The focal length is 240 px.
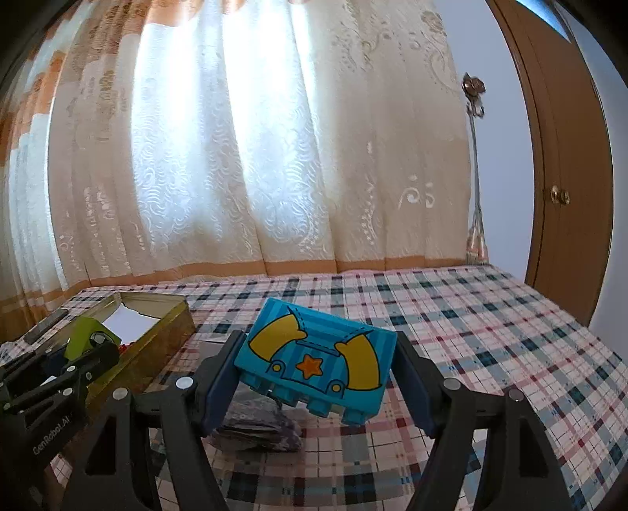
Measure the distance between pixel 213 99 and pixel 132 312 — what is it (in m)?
0.43

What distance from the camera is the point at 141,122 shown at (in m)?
0.35

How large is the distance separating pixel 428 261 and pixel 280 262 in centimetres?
31.7

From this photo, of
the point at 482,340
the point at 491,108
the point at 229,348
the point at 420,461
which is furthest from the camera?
the point at 491,108

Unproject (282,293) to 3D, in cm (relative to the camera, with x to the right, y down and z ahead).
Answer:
(-6.2, 4.0, 42.3)

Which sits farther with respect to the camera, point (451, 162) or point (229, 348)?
point (451, 162)

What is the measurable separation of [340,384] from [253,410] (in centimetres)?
8.9

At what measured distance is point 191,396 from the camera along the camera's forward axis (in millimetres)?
65

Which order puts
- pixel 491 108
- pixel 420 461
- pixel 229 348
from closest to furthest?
pixel 229 348 → pixel 420 461 → pixel 491 108

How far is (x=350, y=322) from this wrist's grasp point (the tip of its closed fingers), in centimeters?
3.3

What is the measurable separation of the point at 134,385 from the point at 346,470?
22.4 cm

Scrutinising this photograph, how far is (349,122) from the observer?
38.2cm

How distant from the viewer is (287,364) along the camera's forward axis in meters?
0.09

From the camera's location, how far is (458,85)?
325mm

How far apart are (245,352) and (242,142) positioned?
429 millimetres

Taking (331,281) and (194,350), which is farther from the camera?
(331,281)

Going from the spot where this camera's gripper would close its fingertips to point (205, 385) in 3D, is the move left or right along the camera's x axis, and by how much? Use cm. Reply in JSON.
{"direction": "left", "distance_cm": 3.9}

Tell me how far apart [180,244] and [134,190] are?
0.573 ft

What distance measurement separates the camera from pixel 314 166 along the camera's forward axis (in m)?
0.41

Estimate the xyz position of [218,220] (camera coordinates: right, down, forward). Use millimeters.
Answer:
(-201, -102, 454)

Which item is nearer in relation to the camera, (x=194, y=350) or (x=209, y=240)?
(x=194, y=350)

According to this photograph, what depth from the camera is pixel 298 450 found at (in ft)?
0.49

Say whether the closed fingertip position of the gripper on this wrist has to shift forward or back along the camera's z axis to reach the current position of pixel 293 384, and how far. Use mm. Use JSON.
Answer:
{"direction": "back", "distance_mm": 43}

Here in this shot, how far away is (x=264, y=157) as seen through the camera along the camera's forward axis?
408 millimetres

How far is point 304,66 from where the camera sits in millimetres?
342

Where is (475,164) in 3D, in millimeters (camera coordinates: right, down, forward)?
(380, -255, 449)

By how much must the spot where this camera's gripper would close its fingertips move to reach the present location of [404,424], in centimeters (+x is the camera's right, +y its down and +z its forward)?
(7.1, 9.1, 3.3)
